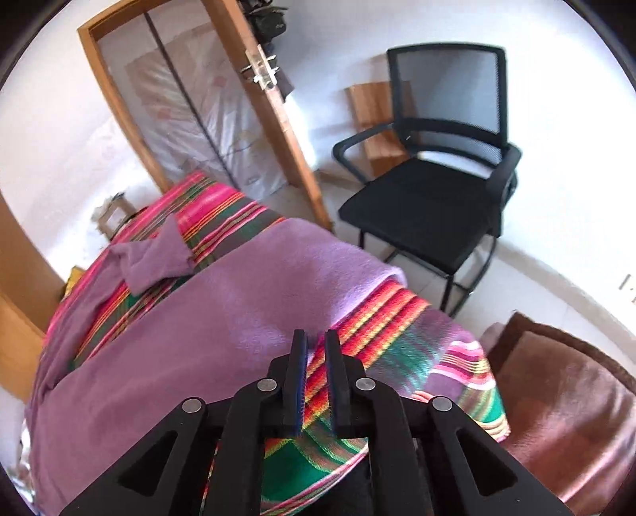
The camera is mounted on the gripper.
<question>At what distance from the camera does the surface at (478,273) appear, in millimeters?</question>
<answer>850</answer>
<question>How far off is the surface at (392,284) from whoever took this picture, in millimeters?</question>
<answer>151</answer>
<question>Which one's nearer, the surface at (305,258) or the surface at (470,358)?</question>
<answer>surface at (470,358)</answer>
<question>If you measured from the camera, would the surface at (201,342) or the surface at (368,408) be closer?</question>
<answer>surface at (368,408)</answer>
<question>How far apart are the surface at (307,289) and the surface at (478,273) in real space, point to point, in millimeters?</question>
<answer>959</answer>
